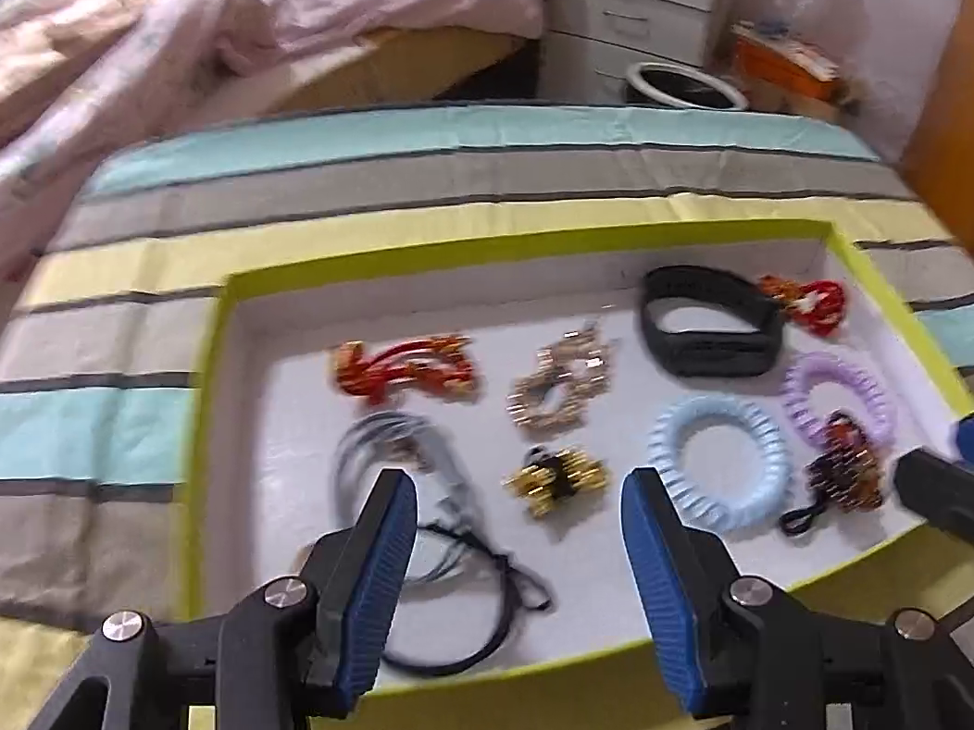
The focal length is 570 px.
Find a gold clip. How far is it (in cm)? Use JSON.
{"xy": [552, 478], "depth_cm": 16.9}
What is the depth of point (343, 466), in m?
0.180
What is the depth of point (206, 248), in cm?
25.4
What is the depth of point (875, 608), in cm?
15.5
